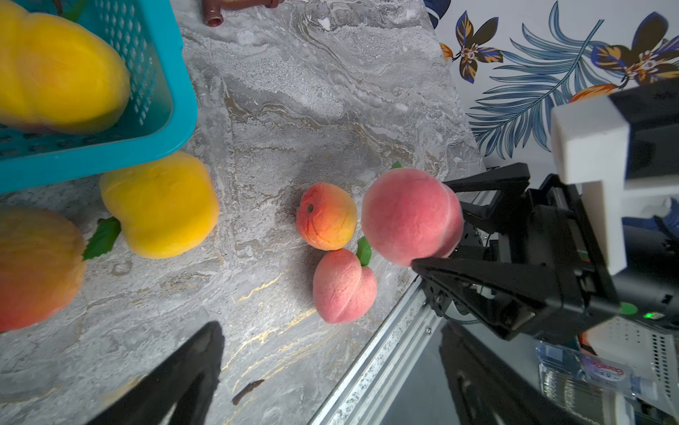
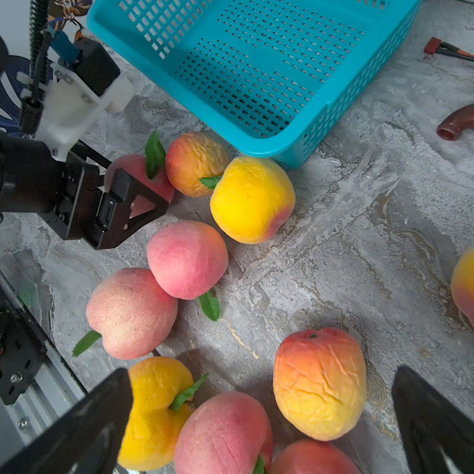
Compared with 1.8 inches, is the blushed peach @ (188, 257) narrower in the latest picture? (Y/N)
N
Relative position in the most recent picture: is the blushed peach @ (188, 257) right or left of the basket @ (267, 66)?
left
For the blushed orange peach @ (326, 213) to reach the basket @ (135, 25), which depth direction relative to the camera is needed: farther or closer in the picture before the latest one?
closer
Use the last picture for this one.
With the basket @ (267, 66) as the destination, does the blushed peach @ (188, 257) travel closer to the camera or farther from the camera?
farther
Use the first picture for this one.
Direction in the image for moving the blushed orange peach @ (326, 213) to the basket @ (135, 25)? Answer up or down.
up
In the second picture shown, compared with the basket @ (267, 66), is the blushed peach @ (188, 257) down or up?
down
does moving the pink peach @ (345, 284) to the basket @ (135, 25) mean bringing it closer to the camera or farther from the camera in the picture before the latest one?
closer
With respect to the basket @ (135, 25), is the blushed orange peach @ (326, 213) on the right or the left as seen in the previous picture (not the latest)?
right
